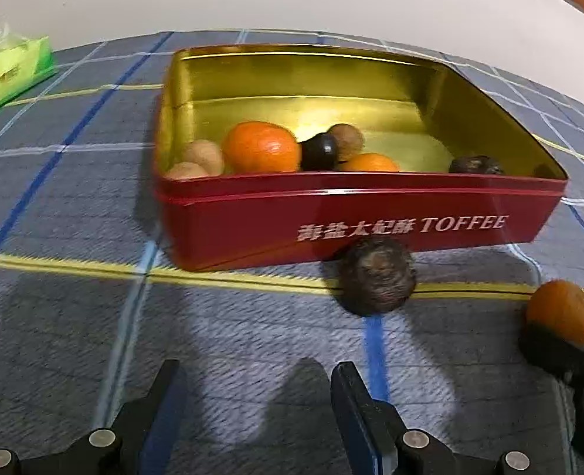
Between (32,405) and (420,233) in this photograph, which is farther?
(420,233)

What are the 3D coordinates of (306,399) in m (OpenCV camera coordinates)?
(0.006, 0.060, 0.126)

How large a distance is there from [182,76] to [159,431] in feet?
0.82

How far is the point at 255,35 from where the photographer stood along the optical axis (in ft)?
1.46

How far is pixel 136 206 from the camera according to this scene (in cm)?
19.0

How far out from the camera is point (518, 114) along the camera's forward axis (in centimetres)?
37.4

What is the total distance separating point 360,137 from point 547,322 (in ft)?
0.50

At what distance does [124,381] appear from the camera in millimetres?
121

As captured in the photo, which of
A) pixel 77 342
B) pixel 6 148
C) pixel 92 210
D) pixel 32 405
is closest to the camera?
pixel 32 405

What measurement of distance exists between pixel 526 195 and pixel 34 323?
258 mm

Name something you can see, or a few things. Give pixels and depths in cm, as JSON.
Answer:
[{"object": "red TOFFEE tin", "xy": [373, 230], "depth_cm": 16.4}, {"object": "dark round fruit", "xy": [379, 277], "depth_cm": 14.6}, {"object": "orange", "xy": [560, 311], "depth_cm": 13.2}]

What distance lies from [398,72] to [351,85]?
46 millimetres

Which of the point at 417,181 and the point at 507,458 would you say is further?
the point at 417,181

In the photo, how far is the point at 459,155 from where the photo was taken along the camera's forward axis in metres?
0.26

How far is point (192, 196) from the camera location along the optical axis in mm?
132

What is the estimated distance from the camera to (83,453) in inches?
2.30

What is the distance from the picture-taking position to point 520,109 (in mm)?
391

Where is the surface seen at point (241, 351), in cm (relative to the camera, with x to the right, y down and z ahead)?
(-2.0, 4.5, 13.7)
